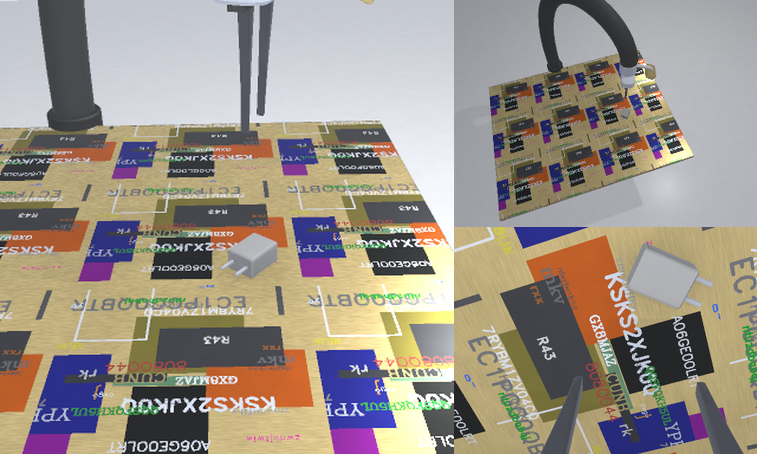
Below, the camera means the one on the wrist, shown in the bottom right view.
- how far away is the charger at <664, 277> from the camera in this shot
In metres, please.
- 0.267 m
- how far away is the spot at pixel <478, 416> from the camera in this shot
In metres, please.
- 0.366 m
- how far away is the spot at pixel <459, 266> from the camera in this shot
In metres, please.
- 0.295 m
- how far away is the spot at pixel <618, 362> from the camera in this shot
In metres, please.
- 0.332 m
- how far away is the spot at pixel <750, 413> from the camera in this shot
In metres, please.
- 0.356 m
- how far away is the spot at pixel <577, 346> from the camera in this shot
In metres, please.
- 0.326 m
